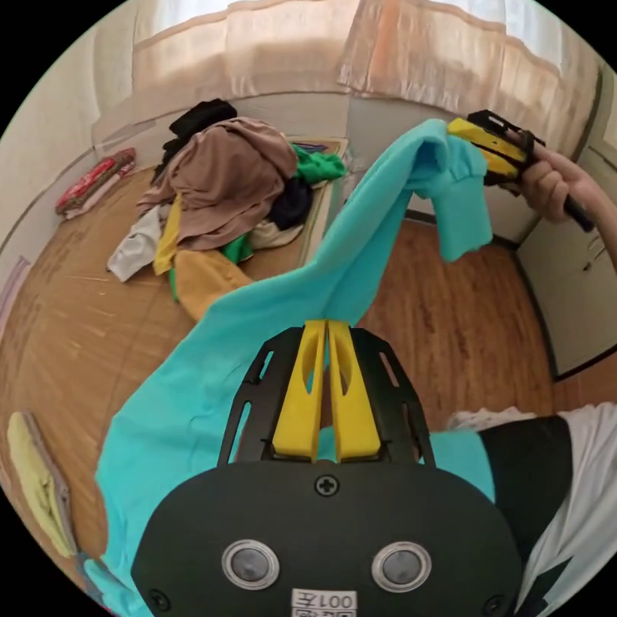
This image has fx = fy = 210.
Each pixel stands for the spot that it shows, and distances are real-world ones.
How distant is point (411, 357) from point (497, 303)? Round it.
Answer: 0.83m
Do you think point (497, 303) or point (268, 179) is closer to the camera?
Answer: point (268, 179)
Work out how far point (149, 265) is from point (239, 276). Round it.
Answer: 0.29m
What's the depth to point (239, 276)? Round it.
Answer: 0.37m
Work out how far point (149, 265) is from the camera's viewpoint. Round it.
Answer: 0.45m
